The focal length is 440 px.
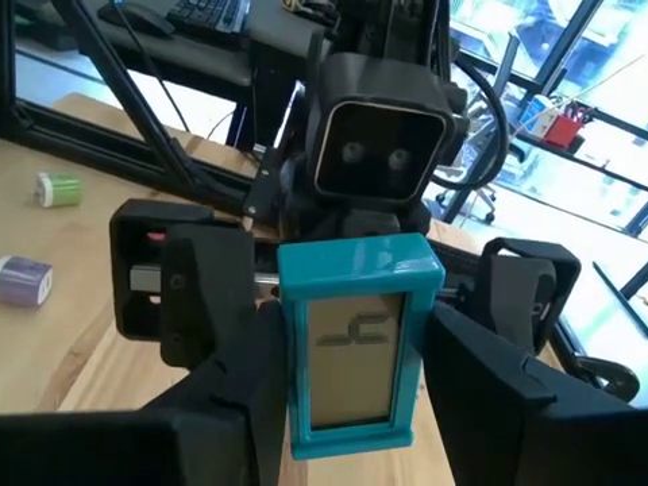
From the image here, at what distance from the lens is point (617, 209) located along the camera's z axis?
3.478 meters

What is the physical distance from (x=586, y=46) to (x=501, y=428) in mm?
3952

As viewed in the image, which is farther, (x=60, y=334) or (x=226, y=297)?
(x=60, y=334)

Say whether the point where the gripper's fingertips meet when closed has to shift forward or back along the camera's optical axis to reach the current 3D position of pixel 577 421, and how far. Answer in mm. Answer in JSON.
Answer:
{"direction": "back", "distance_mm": 59}

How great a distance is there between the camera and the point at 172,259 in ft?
0.463

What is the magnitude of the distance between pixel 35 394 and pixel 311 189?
0.821ft

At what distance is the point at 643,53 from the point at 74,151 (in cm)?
394.4

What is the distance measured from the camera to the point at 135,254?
0.512 ft

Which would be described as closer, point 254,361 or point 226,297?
point 254,361

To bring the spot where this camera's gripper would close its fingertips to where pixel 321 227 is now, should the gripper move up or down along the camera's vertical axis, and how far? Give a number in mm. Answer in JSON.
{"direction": "up", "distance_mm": 25}

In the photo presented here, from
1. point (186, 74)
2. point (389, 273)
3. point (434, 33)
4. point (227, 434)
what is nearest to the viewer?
point (227, 434)

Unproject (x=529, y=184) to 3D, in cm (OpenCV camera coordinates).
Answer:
(163.8, -46.8, 349.4)

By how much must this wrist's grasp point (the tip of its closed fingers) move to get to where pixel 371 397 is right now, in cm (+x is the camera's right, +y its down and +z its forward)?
(0.2, 2.2, 0.4)

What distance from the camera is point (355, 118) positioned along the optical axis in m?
0.155

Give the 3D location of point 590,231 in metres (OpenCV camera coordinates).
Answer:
(2.175, -0.094, 3.576)

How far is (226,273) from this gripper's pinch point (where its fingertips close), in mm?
51

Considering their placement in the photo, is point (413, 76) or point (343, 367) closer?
point (343, 367)

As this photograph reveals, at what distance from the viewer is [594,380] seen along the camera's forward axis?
1.662 feet

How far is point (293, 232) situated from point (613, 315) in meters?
3.022

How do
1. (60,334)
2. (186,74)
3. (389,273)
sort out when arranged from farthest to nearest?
1. (186,74)
2. (60,334)
3. (389,273)

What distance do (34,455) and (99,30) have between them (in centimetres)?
51.4

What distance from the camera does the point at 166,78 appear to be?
2.590ft

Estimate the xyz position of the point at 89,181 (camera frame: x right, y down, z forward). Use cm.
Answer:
(-26.4, -6.9, 49.1)

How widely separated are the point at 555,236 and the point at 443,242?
3030 millimetres

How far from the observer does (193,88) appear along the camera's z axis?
80.4cm

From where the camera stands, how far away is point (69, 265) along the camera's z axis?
38.6 centimetres

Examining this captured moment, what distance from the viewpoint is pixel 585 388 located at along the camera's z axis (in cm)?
6.5
